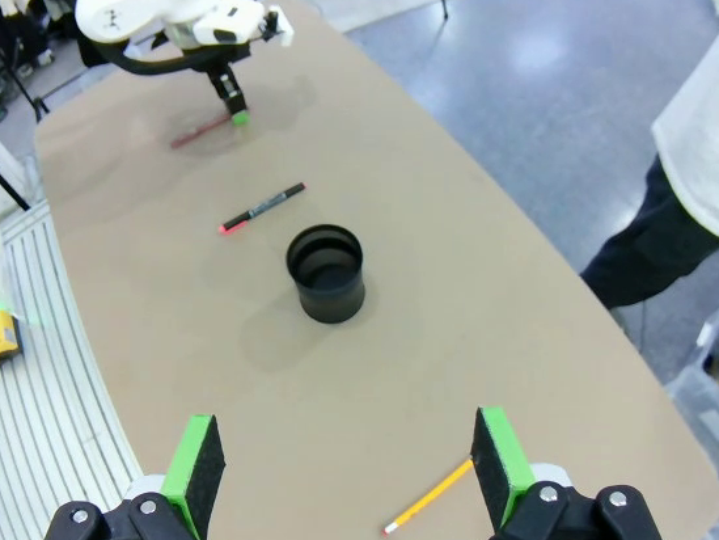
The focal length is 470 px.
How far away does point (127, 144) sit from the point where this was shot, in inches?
Estimated at 28.4 inches.
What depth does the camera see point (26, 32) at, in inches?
The camera is 84.0 inches from point (26, 32).
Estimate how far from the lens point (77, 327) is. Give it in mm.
Around 725 millimetres.
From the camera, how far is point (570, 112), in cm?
It's 198.9 centimetres away.
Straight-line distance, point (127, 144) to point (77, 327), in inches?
That's roughly 12.9 inches.
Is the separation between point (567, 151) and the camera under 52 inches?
No
